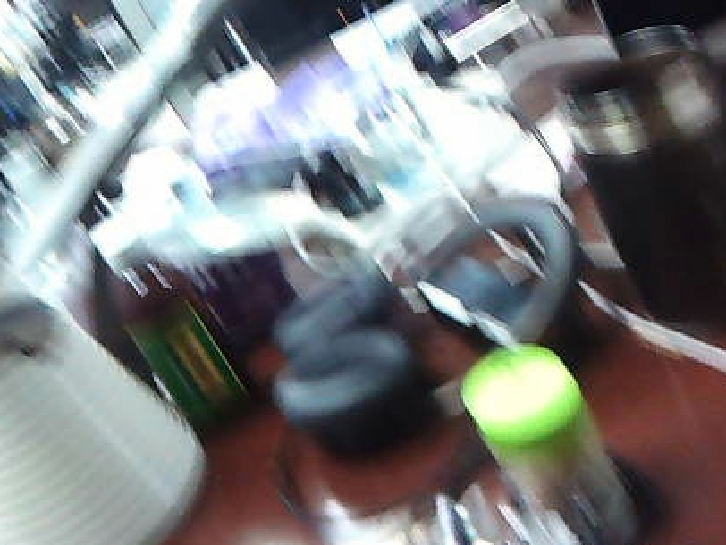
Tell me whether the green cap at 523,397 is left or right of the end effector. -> right
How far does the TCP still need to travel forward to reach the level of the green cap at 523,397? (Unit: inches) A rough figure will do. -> about 8 inches
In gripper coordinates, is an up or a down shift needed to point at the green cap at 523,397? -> down
